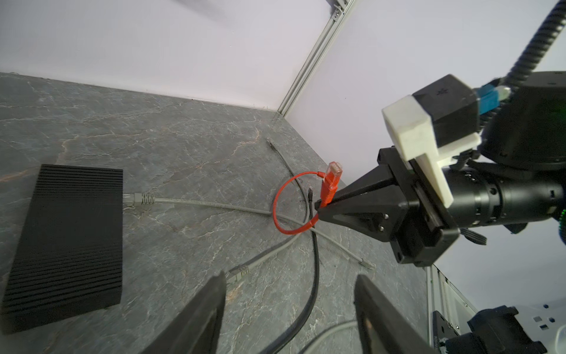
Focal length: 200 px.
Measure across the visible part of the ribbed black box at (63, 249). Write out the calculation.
Actual span ≈ 14.0 cm
Endpoints: (59, 319), (68, 166)
Apparent span = sqrt((68 - 59)^2 + (319 - 166)^2) = 153 px
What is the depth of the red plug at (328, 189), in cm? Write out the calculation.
Actual span ≈ 4.4 cm
Endpoints: (324, 206), (336, 162)
Apparent span = sqrt((336 - 324)^2 + (206 - 162)^2) = 46 px
Distance from the camera = focal length * actual span / apparent span = 200 * 4.4 / 46 = 19.1 cm
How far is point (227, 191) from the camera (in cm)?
35.8
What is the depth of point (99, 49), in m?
0.346
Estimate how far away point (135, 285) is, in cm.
20.3
